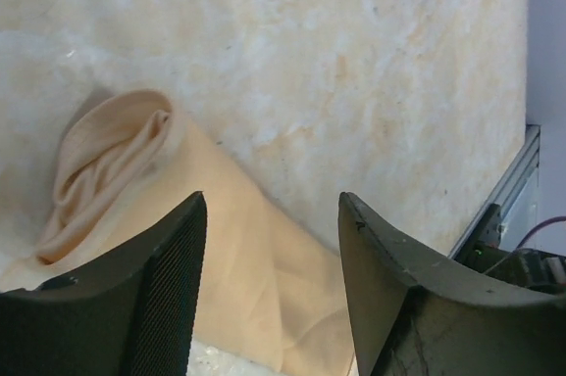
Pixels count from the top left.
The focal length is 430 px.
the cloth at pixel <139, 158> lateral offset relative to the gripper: Left by 5.2 cm.
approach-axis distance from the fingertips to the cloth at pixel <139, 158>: 2.3 cm.
